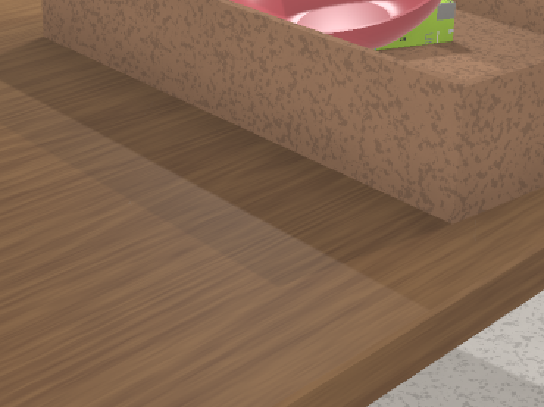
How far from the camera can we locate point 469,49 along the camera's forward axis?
0.891 meters

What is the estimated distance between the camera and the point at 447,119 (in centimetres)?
62.1

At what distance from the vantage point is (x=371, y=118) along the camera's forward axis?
26.08 inches

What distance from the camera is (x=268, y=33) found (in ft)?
2.323

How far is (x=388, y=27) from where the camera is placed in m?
0.766
